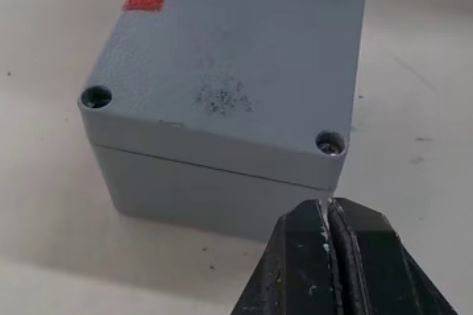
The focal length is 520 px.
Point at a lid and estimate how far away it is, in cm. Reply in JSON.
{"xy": [229, 57], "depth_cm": 14.8}
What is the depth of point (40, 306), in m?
0.157
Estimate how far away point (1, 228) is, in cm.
16.9
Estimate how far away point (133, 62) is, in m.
0.143
